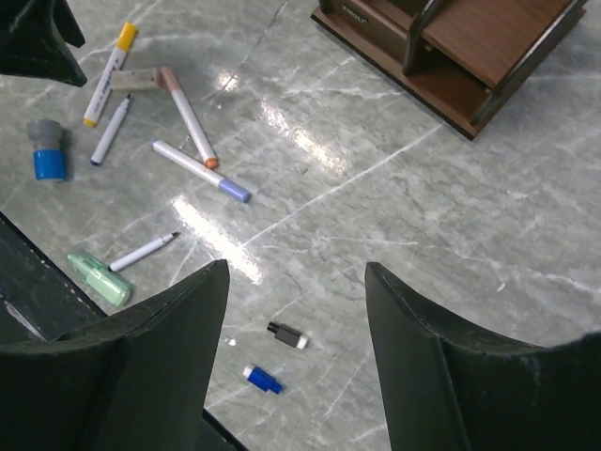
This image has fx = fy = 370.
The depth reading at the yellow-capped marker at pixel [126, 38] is 40.9 cm.
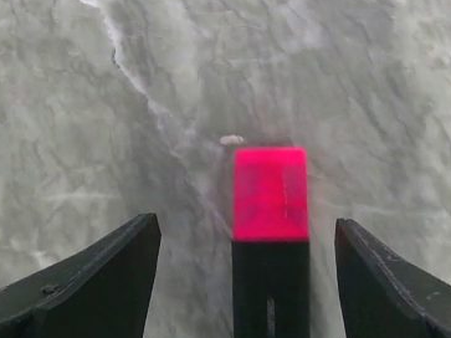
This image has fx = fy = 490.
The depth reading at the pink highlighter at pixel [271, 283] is 16.6 cm.
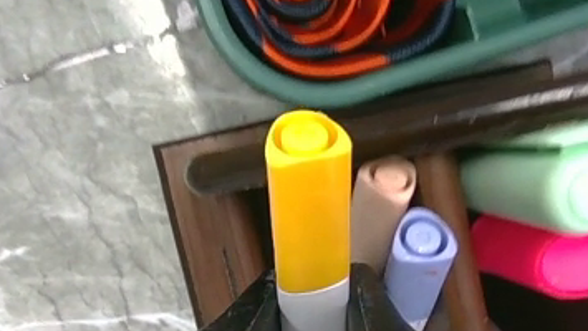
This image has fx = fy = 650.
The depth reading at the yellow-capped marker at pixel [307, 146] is 9.0 cm.
